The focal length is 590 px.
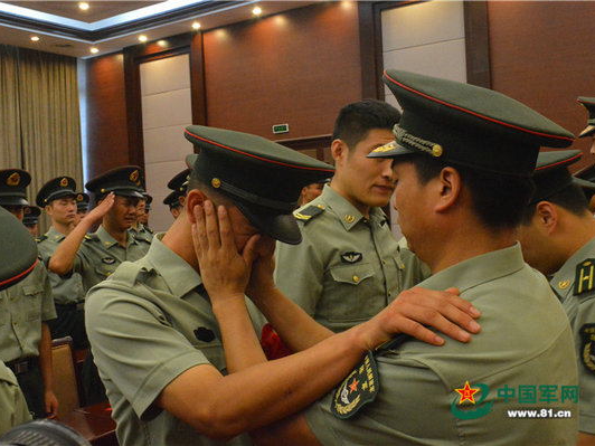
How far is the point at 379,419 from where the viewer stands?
1.04 m

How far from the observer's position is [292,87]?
28.0 feet

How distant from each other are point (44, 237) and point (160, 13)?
15.6 ft

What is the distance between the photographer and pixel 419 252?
121 cm

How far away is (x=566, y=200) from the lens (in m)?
1.91

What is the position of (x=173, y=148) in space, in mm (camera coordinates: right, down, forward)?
(-2008, -1217, 9633)

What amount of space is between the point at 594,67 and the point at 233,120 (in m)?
4.92

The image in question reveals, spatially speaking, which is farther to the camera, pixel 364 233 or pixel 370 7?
pixel 370 7

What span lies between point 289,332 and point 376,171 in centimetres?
111

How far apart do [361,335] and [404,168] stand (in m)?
0.35

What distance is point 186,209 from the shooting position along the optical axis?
1.43m

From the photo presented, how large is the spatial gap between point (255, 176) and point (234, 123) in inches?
307

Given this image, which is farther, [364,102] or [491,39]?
[491,39]

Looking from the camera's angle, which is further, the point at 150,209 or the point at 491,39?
the point at 150,209

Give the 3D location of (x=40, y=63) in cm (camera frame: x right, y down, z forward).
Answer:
(-439, -273, 1012)

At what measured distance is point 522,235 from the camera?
1943 millimetres

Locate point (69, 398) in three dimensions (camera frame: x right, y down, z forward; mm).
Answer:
(-1307, 1008, 3400)

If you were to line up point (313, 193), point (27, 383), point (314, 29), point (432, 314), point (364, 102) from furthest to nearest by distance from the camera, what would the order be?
point (314, 29)
point (313, 193)
point (27, 383)
point (364, 102)
point (432, 314)

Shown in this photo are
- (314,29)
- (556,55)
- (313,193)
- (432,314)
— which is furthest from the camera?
(314,29)

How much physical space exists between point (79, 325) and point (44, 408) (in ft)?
5.23

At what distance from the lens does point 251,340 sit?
1264 millimetres

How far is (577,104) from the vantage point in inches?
260

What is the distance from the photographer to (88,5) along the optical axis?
331 inches
